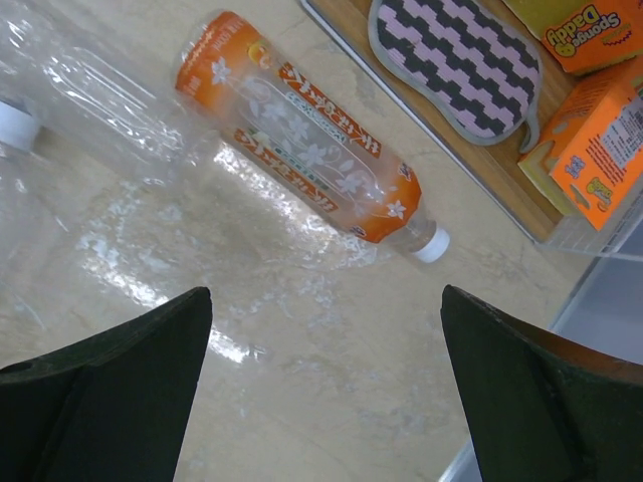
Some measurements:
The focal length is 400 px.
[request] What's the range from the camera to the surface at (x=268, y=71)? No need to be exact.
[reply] 0.23 m
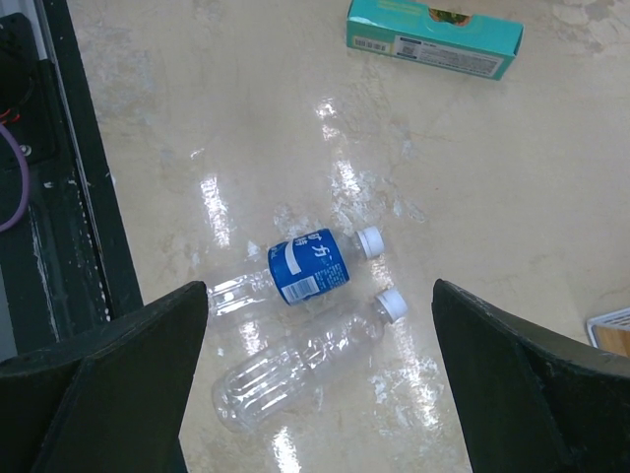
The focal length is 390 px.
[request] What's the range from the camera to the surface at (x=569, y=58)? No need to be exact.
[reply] 0.45 m
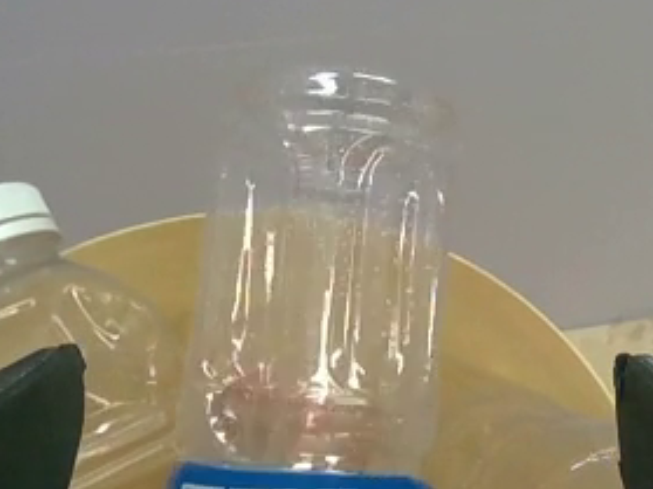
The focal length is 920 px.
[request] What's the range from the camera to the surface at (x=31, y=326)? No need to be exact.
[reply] 0.26 m
